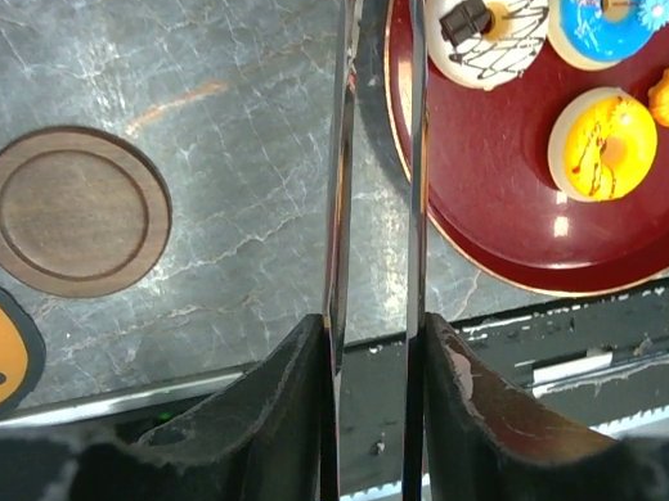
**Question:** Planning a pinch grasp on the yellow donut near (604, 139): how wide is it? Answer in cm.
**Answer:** 6.8 centimetres.

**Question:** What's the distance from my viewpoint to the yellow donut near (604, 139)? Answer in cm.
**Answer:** 32.4 centimetres.

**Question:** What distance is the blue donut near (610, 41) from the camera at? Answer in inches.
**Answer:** 11.9 inches.

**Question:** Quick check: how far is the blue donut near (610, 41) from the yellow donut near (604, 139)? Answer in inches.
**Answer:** 2.1 inches.

